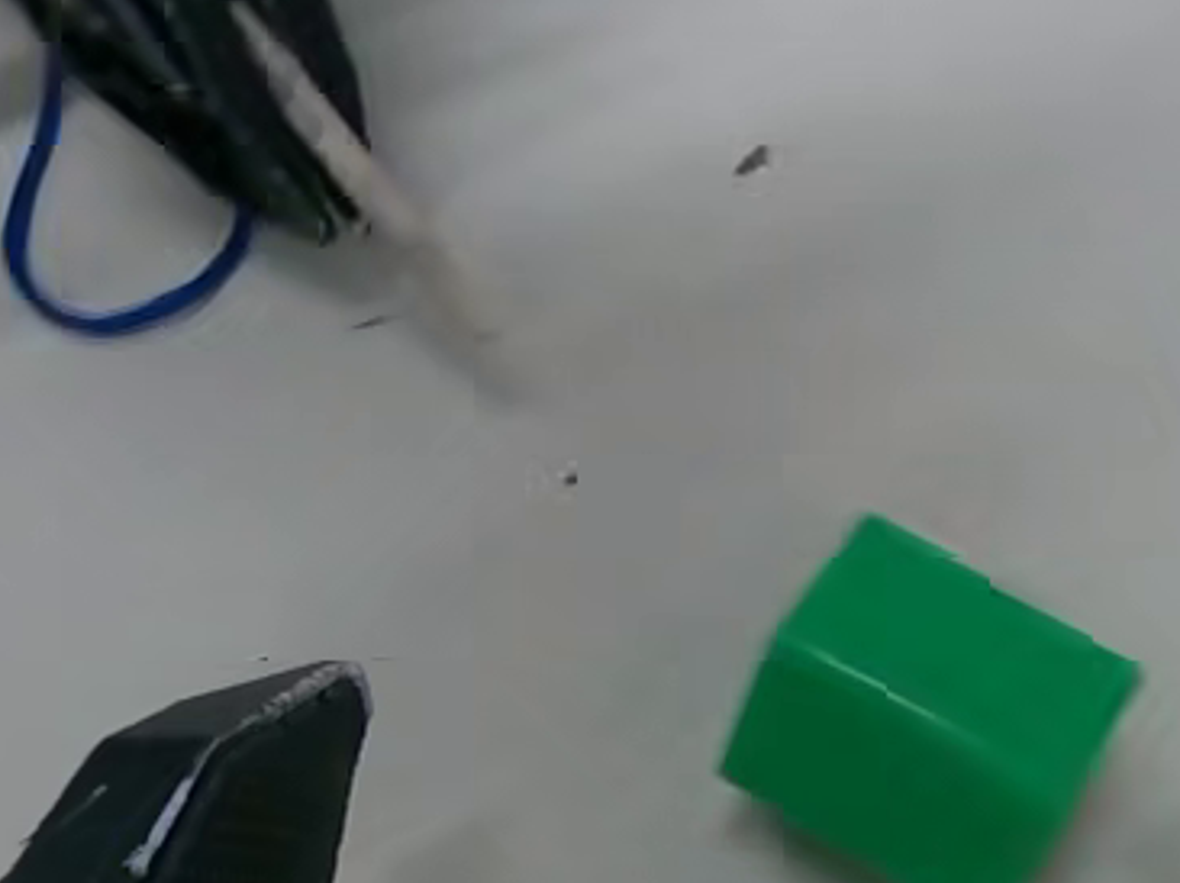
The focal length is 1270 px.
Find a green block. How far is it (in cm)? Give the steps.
Location: (926, 720)
Endpoints: (775, 635), (1072, 809)
Span in pixels = sqrt((1072 - 775)^2 + (809 - 635)^2) = 344 px
Actual span: about 2.8 cm
Distance from the camera = focal length * actual span / span in pixels = 1270 * 2.8 / 344 = 10.3 cm
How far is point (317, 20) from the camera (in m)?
0.155
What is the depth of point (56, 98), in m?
0.193
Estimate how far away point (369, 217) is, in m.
0.157
